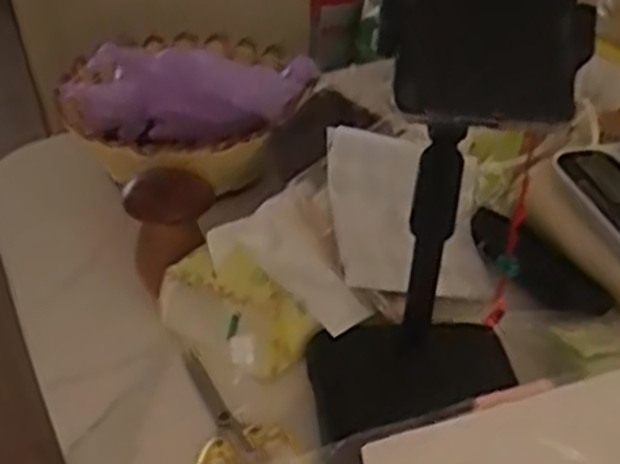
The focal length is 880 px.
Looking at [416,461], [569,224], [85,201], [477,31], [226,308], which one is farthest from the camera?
[85,201]

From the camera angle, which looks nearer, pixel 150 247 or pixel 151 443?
pixel 151 443

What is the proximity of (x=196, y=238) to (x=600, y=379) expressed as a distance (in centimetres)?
25.6

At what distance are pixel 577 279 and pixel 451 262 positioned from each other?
0.082 metres

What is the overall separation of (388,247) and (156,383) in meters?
0.175

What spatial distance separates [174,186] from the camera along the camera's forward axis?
22.09 inches

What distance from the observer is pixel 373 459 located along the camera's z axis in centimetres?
45.4

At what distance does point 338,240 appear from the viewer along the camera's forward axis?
1.844ft

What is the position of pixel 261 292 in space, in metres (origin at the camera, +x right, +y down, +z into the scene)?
(-0.030, 0.037, 0.529)

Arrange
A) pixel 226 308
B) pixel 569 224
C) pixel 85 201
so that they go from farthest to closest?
1. pixel 85 201
2. pixel 569 224
3. pixel 226 308

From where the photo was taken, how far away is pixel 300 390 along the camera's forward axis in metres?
0.552

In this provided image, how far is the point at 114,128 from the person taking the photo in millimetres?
666

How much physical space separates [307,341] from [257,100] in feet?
0.761

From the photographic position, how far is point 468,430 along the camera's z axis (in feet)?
1.544

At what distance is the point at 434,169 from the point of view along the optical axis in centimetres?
45.9

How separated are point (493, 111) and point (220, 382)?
0.783ft

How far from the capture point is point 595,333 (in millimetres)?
556

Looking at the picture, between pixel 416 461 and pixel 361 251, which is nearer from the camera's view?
pixel 416 461

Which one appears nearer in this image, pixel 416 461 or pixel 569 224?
pixel 416 461

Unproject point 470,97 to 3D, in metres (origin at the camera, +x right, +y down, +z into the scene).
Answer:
(0.065, -0.055, 0.371)

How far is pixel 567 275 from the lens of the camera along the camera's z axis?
61.2cm

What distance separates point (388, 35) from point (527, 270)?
0.916 ft

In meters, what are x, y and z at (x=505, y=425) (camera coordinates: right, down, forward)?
(0.102, 0.103, 0.473)
